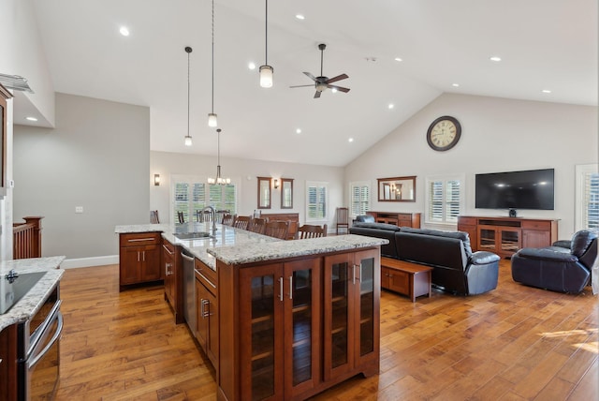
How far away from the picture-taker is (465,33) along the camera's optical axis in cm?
352

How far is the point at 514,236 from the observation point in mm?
6422

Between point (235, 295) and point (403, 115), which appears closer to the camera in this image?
point (235, 295)

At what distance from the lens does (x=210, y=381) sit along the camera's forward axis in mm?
2154

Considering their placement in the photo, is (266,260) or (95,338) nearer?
(266,260)

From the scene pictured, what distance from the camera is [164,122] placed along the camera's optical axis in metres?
6.99

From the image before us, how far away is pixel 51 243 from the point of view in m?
5.30

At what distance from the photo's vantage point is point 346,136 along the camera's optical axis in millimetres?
9375

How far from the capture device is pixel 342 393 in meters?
2.03

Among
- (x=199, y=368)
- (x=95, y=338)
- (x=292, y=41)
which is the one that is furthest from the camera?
(x=292, y=41)

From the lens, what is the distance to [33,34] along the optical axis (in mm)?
4066

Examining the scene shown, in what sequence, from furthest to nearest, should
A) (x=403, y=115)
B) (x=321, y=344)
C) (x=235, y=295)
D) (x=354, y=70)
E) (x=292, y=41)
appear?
1. (x=403, y=115)
2. (x=354, y=70)
3. (x=292, y=41)
4. (x=321, y=344)
5. (x=235, y=295)

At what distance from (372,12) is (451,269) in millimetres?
3499

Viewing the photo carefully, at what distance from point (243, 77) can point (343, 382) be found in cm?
570

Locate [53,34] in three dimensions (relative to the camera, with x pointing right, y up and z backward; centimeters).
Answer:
(-376, 254, -433)

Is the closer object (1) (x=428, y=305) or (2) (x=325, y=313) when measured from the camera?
(2) (x=325, y=313)

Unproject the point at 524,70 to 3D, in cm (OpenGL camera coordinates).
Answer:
(352, 203, -443)

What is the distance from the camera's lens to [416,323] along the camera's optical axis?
3133 mm

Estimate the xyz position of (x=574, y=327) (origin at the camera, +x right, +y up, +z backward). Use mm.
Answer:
(2946, -1360, -3033)

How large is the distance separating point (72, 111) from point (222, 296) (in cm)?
576

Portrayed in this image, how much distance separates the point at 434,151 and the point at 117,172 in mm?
8328

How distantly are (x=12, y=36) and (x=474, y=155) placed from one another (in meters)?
9.20

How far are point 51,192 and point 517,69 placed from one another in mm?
8298
